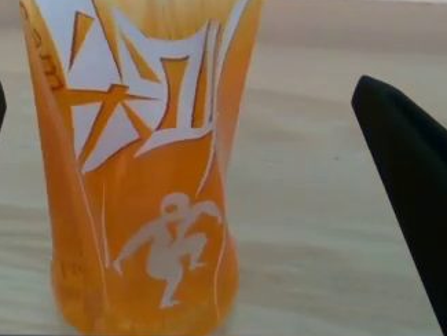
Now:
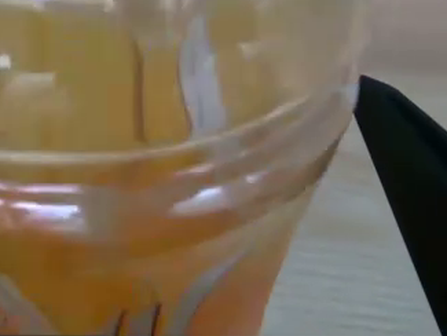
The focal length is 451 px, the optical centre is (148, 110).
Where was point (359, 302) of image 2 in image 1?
[288, 181]
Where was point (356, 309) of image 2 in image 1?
[286, 184]
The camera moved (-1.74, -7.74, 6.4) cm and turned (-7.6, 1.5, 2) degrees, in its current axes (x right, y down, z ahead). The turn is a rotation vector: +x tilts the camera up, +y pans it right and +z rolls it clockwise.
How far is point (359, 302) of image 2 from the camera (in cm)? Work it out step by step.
Same point in image 1: (288, 181)
Lens distortion: small
Corrected for the turn = (288, 181) rotated by (7.6, -1.5, -2) degrees = (275, 116)
Disparity in y = 116 − 302 = -186 px
Pixels from centre = 116 − 110 = 6 px
Depth = (focal length × move down − pixels from centre × move ahead) ÷ disparity = (451 × (-7.74) − 6 × 6.4) ÷ (-186) = (-3490.74 − 38.4) ÷ (-186) = -3529.14 ÷ (-186) = 19.0 cm
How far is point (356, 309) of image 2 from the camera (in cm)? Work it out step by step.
Same point in image 1: (286, 184)
Lens distortion: small
Corrected for the turn = (286, 184) rotated by (7.6, -1.5, -2) degrees = (273, 119)
Disparity in y = 119 − 309 = -190 px
Pixels from centre = 119 − 110 = 9 px
Depth = (focal length × move down − pixels from centre × move ahead) ÷ disparity = (451 × (-7.74) − 9 × 6.4) ÷ (-190) = (-3490.74 − 57.6) ÷ (-190) = -3548.34 ÷ (-190) = 18.7 cm
